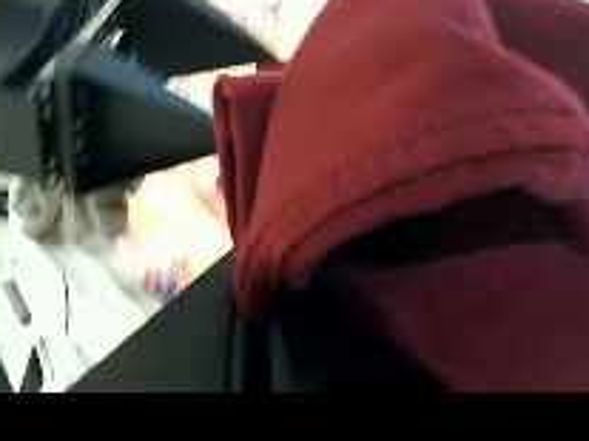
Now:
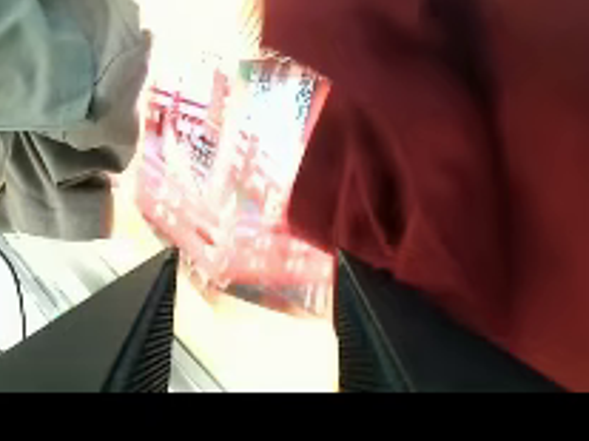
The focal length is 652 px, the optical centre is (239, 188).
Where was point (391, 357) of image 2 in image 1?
on the gripper
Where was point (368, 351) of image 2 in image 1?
on the gripper
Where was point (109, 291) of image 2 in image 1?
on the gripper
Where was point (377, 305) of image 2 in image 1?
on the gripper
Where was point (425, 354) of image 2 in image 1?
on the gripper
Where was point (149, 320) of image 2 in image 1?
on the gripper
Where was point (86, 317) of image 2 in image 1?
on the gripper
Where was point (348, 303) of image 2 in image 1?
on the gripper
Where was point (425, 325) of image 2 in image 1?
on the gripper
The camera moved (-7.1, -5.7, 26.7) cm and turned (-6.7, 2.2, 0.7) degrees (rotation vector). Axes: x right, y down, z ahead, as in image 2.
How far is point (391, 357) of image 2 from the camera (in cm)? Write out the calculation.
Match in image 1: it moves with the camera, so can't triangulate
Depth by eye ≈ 11.6 cm
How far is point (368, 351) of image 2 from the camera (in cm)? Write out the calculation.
Match in image 1: it moves with the camera, so can't triangulate
Depth by eye ≈ 13.3 cm
